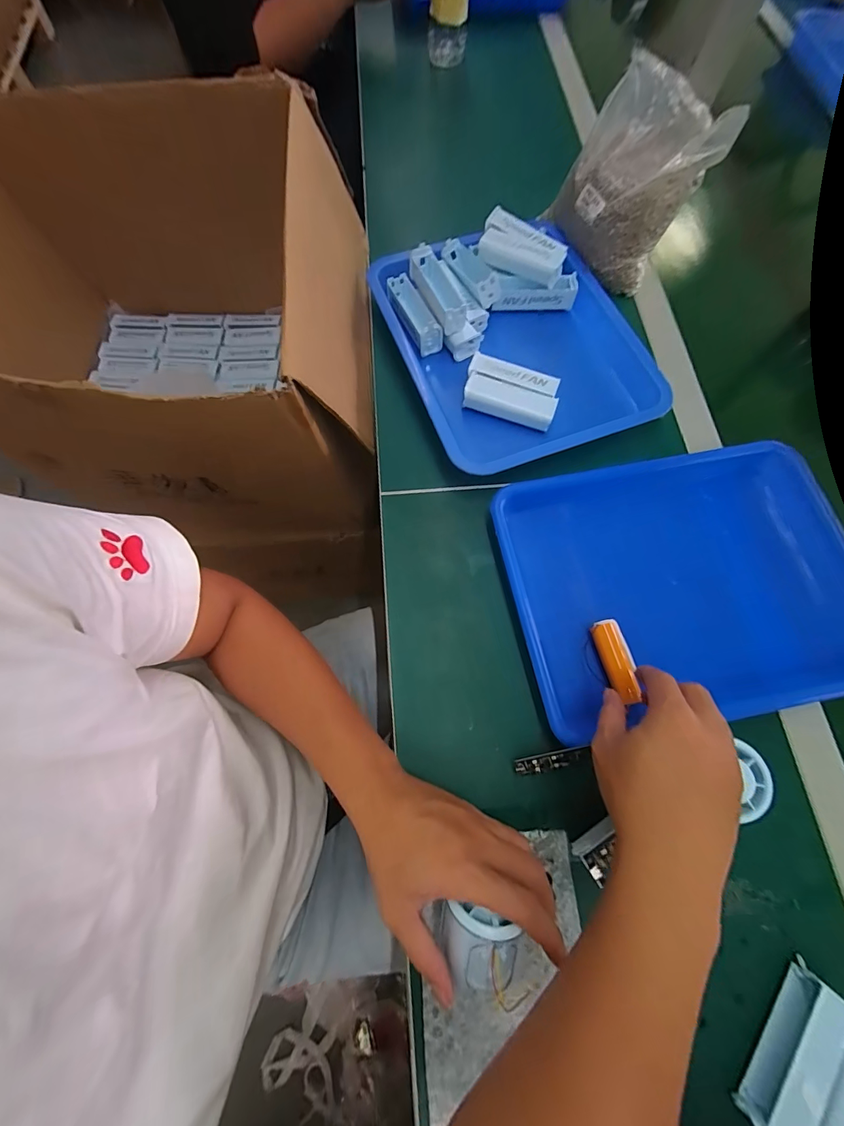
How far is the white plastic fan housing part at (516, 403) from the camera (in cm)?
44.8
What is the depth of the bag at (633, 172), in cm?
47.3
